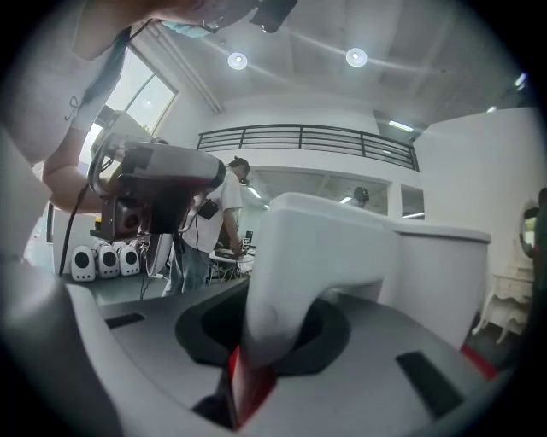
> Given the surface at 321,118 and the handle located at 291,274, return the one closer to the camera. Answer in a sentence.
Looking at the surface at 321,118 and the handle located at 291,274, what sits nearer the lens is the handle located at 291,274.
> Given the surface at 263,183 and the surface at 371,252, return the one closer to the camera. Answer in a sentence.
Looking at the surface at 263,183 and the surface at 371,252, what sits nearer the lens is the surface at 371,252.
> Given the surface at 278,143 and the surface at 255,183, return the one closer to the camera. Answer in a sentence.
Looking at the surface at 278,143 and the surface at 255,183, what sits nearer the lens is the surface at 278,143.
> Estimate the camera's range to the surface at 278,99. In meters, please. Answer in a sentence.
The distance between the lens and the surface at 278,99 is 2.6 metres.
> Determine whether the surface at 243,130 is positioned at a distance of less than 5.5 metres from the camera. Write 1 for yes and 0 for no.
1
> Distance between the surface at 371,252 and the surface at 321,118 please
In meters, please. Answer in a sentence.
From the surface at 371,252 to the surface at 321,118 it is 3.4 metres.
